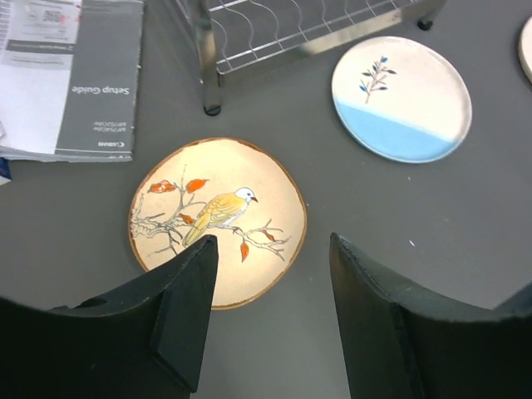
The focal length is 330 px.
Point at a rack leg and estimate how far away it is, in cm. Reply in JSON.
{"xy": [204, 35], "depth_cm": 31.6}
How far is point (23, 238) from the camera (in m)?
0.371
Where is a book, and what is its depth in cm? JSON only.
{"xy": [71, 53], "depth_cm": 43.5}
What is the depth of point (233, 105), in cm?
45.0
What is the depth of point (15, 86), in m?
0.405
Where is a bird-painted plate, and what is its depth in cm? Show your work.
Pixel: (220, 187)
Edge pixels: (146, 177), (293, 260)
Apparent span = √((293 - 146)² + (260 - 177)²) = 169 px
Physical span ≈ 19.9 cm
Distance from the camera = focal length × physical span / apparent span = 330 × 19.9 / 169 = 38.9 cm
